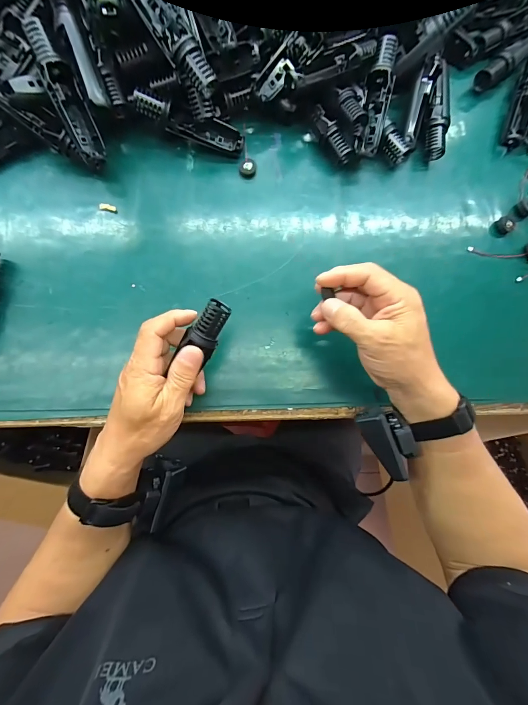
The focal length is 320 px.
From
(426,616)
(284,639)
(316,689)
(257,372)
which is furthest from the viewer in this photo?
(257,372)

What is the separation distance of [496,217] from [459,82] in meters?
0.19

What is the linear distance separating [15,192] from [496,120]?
0.61 meters

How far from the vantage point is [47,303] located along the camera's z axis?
355 mm

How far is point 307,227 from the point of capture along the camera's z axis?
38.6cm

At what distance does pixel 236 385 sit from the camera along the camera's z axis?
1.167 feet

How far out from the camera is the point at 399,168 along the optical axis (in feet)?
1.35

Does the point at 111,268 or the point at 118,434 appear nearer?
the point at 118,434

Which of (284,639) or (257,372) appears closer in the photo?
(284,639)

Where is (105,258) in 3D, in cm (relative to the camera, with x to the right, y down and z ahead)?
(-18.2, -10.8, 36.6)

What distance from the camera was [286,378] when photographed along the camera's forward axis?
0.36 metres

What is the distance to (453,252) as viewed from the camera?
0.40m

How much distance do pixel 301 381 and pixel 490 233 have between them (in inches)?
11.86

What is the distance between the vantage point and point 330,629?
0.693ft

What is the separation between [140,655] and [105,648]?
31 mm

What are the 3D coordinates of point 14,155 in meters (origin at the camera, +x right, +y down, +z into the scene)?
(-0.288, -0.228, 0.369)

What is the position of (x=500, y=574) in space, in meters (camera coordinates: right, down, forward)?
(0.211, 0.197, 0.283)

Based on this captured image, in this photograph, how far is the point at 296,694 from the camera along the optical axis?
174mm

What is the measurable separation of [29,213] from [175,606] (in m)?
0.42

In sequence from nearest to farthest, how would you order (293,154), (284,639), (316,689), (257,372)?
(316,689) → (284,639) → (257,372) → (293,154)

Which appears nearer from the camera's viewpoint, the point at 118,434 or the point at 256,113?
the point at 118,434

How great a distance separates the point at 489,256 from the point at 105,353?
1.539 ft

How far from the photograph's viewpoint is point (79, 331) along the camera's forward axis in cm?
35.5
